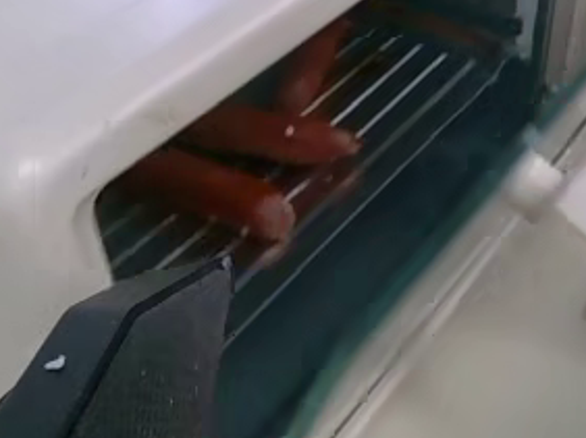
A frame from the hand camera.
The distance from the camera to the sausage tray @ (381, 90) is 0.335 m.
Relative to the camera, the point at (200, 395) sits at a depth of 0.097 m.
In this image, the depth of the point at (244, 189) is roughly 0.270 m.
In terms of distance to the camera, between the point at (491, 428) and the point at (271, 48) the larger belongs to the point at (491, 428).
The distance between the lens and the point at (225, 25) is 0.168 m.
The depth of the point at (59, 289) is 0.143 m.
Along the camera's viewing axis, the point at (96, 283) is 0.147 m out.
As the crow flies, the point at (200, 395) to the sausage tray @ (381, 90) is 0.254 m.
